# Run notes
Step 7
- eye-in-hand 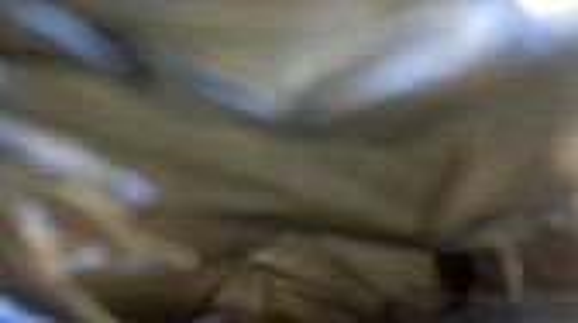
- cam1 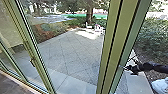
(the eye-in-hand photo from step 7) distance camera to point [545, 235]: 111 millimetres
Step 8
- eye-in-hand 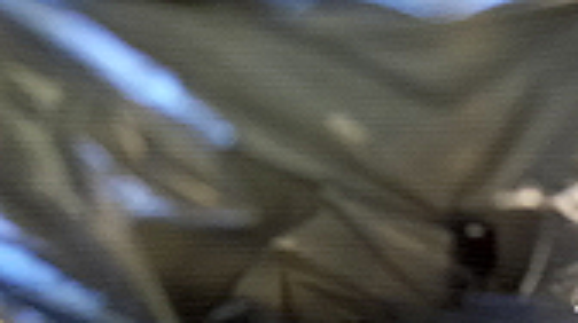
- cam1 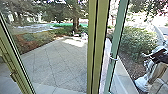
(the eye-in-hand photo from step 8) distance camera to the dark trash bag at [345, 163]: 129 millimetres
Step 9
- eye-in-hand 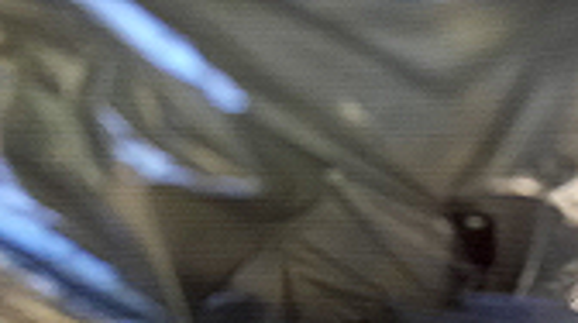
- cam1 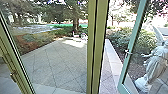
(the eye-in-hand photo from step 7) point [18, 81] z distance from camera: 130 millimetres
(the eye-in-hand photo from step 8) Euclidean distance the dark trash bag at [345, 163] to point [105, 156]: 98 millimetres
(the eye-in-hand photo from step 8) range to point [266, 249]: 131 millimetres
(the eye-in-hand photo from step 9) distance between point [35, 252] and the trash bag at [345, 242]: 115 millimetres
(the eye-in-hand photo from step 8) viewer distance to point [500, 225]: 125 millimetres
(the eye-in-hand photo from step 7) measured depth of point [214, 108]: 126 millimetres
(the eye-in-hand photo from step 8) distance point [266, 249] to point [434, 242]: 69 millimetres
